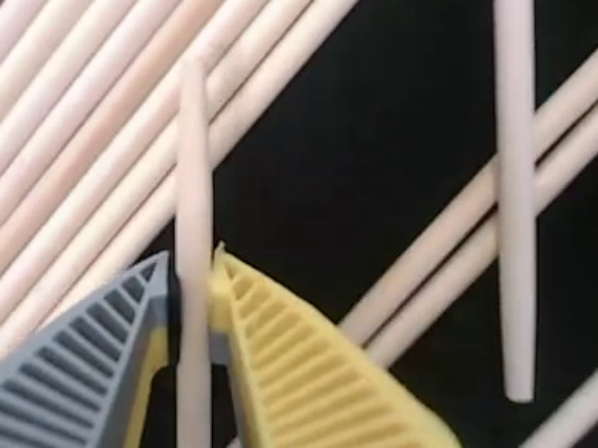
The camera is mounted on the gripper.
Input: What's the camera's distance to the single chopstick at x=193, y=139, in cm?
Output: I'd say 11.9 centimeters.
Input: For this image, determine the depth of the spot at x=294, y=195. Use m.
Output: Approximately 0.127 meters.
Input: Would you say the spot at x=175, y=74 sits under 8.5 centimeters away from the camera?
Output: No
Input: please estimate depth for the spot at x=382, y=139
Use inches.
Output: About 4.9 inches.
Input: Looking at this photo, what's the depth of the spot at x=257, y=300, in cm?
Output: It's roughly 11.5 centimeters from the lens.
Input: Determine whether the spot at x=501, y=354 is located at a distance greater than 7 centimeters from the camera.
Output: Yes
